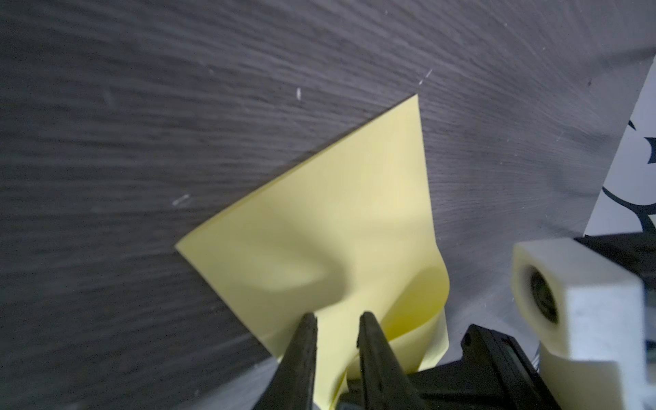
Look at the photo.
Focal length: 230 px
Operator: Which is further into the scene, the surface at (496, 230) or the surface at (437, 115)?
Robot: the surface at (496, 230)
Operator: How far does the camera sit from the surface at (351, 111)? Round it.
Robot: 8 cm
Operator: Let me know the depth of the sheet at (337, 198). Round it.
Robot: 9 cm
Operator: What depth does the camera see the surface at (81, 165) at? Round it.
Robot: 5 cm
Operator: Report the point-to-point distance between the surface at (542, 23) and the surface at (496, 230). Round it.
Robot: 13 cm
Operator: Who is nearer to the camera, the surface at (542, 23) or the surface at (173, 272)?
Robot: the surface at (173, 272)
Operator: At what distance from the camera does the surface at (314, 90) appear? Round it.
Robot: 7 cm
